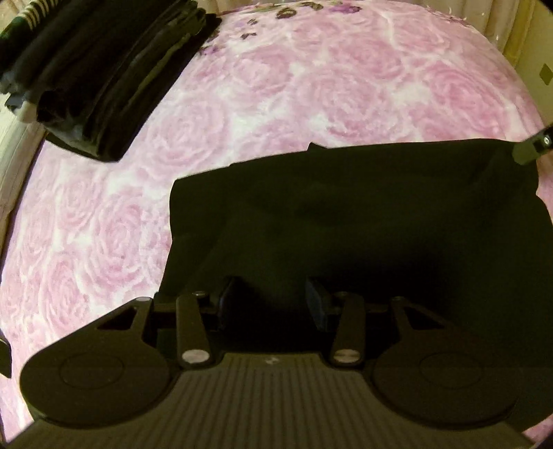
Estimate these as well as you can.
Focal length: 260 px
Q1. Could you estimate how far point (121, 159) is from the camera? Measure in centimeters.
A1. 30.0 centimeters

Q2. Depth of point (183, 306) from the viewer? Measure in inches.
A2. 3.6 inches

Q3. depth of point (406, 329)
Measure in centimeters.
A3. 6.8 centimeters

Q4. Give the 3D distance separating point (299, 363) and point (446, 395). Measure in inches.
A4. 1.5 inches

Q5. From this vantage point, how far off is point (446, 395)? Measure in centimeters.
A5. 3.9 centimeters

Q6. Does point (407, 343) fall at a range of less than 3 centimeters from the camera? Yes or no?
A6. no

